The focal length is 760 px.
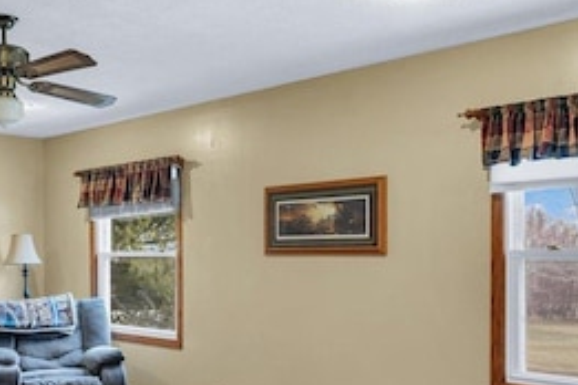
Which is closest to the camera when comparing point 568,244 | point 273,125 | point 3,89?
point 3,89

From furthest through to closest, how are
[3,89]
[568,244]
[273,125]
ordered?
[273,125] > [568,244] > [3,89]

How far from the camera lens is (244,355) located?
5228 mm

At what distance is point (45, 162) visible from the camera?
6884 millimetres

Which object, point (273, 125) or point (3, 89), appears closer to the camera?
point (3, 89)

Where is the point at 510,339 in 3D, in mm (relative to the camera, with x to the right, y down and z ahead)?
(1106, 761, 4089)

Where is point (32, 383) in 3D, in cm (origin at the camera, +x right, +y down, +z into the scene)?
(-185, 138, 517)

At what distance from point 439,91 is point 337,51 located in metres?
0.60

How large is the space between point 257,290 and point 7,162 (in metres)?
2.91

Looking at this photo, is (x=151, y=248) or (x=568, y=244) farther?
(x=151, y=248)

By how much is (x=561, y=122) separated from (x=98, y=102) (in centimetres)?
222

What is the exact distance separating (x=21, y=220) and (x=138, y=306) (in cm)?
149

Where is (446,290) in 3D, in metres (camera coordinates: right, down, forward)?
(0.83, 0.54, 4.30)

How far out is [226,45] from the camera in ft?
13.6

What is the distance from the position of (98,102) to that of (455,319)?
7.29ft

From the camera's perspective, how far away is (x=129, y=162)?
238 inches

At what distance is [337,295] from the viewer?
15.6ft

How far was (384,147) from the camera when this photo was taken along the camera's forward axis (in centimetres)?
460

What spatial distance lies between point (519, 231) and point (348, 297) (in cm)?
107

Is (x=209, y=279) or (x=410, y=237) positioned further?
(x=209, y=279)

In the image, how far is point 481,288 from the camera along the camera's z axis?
4.17m

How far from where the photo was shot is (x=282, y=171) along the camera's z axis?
5.09 m

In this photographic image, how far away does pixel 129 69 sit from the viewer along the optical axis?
178 inches
